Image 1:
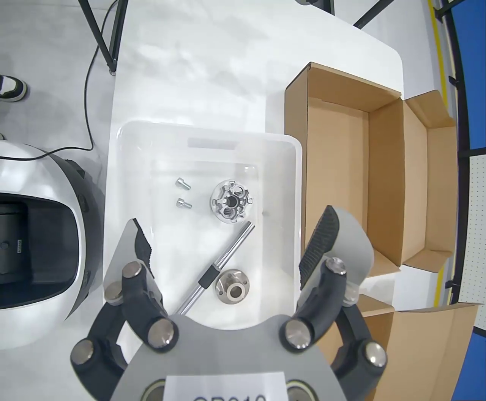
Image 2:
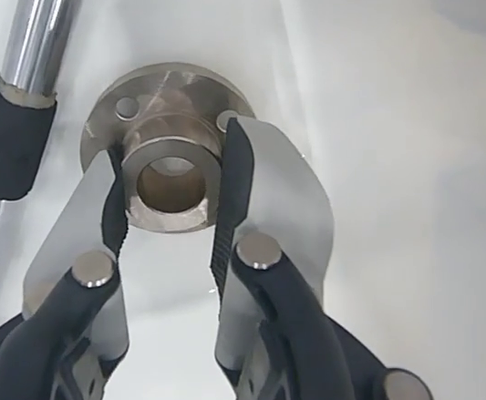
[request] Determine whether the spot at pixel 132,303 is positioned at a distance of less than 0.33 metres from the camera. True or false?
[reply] True
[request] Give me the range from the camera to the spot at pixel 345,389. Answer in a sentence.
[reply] The camera is separated from the spot at pixel 345,389 by 0.072 metres.
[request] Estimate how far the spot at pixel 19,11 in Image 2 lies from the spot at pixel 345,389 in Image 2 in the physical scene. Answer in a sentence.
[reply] The Euclidean distance from the spot at pixel 345,389 in Image 2 to the spot at pixel 19,11 in Image 2 measures 0.118 metres.
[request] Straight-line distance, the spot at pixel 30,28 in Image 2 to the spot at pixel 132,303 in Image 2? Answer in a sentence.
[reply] Between the spot at pixel 30,28 in Image 2 and the spot at pixel 132,303 in Image 2, the distance is 0.118 metres.
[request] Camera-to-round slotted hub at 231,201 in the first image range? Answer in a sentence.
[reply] The depth of the round slotted hub at 231,201 in the first image is 0.266 metres.
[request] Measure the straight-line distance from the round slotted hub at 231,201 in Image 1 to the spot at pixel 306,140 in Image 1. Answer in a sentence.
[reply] Measured point to point, the round slotted hub at 231,201 in Image 1 and the spot at pixel 306,140 in Image 1 are 0.136 metres apart.
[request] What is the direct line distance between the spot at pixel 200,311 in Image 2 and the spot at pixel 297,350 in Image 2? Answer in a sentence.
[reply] The distance from the spot at pixel 200,311 in Image 2 to the spot at pixel 297,350 in Image 2 is 0.124 metres.
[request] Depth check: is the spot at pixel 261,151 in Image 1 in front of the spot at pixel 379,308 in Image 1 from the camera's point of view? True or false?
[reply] True
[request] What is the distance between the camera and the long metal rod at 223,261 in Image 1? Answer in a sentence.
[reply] The long metal rod at 223,261 in Image 1 lies at roughly 0.285 metres from the camera.
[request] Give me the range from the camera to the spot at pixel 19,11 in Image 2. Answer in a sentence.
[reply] The z-distance from the camera to the spot at pixel 19,11 in Image 2 is 0.112 metres.
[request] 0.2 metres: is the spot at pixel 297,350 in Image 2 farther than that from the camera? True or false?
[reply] False
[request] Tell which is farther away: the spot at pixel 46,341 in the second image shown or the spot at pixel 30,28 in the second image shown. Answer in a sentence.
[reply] Of the spot at pixel 46,341 in the second image shown and the spot at pixel 30,28 in the second image shown, the one sitting further away is the spot at pixel 30,28 in the second image shown.
